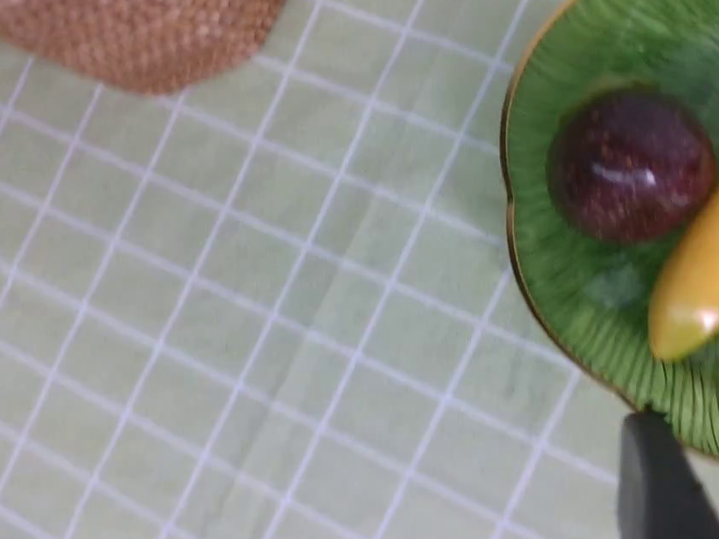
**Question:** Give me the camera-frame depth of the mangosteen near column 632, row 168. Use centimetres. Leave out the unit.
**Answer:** 27.7

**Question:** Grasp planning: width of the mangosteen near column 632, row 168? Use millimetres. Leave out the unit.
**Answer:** 60

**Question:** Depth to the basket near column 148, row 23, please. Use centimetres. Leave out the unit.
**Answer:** 32.3

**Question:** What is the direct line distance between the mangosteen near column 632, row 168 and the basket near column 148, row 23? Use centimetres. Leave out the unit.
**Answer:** 20.6

